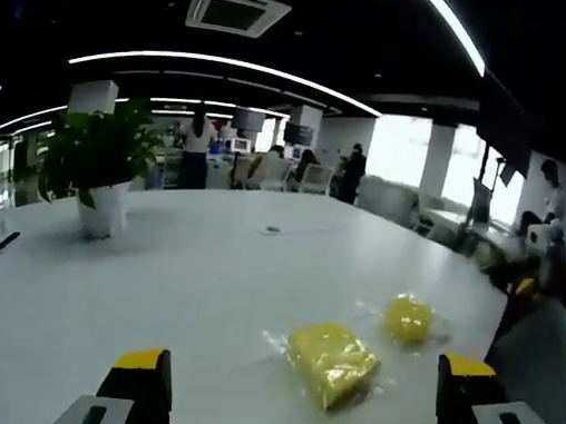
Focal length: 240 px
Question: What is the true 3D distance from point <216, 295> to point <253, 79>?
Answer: I get 550.7 cm.

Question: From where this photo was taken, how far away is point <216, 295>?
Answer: 33.7 cm or so.

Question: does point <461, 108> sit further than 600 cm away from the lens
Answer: no

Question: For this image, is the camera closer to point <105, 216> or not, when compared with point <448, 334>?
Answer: no

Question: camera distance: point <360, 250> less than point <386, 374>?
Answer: no

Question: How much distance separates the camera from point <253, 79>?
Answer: Looks like 478.6 cm.

